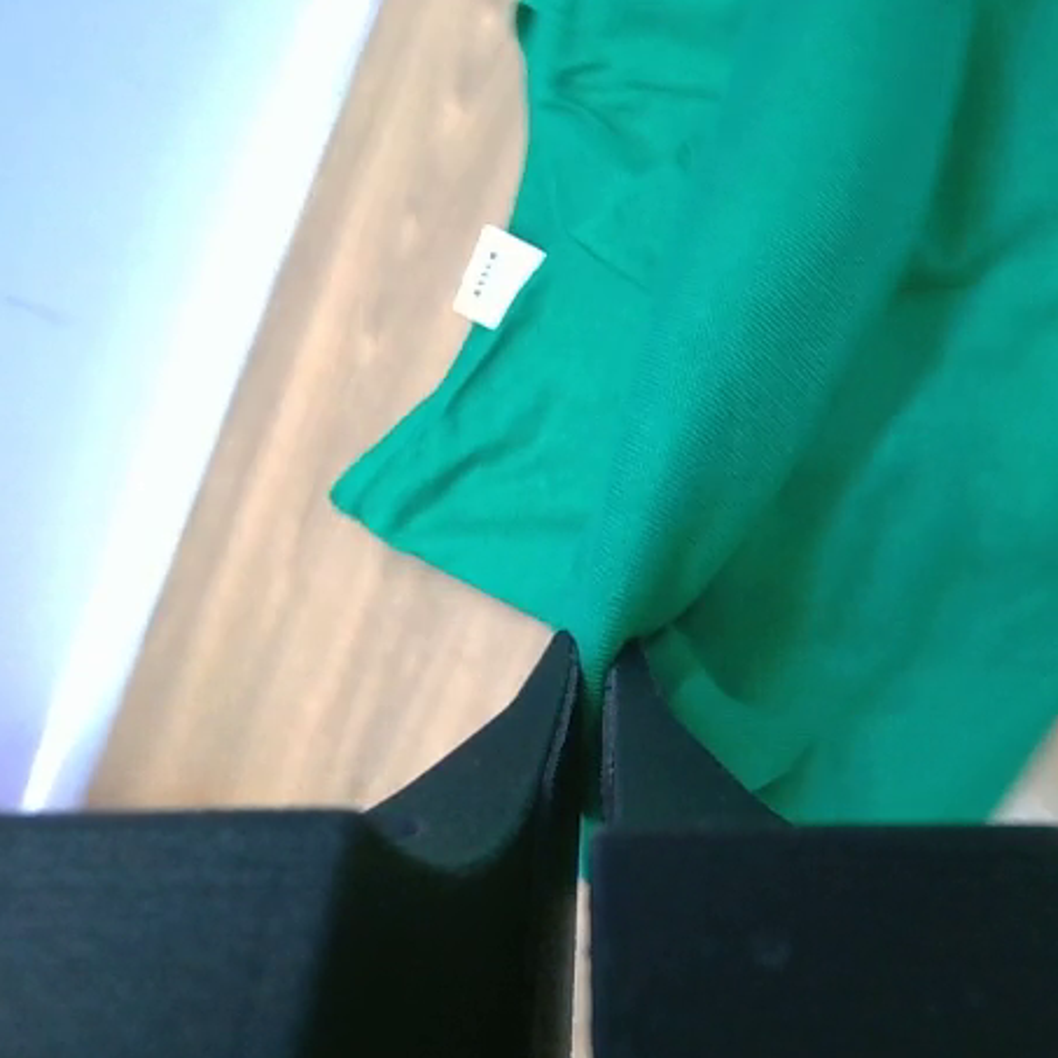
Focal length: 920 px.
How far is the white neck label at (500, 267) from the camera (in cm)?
31.9
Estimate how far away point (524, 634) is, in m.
0.308
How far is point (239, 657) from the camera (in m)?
0.371
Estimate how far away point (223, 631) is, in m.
0.376
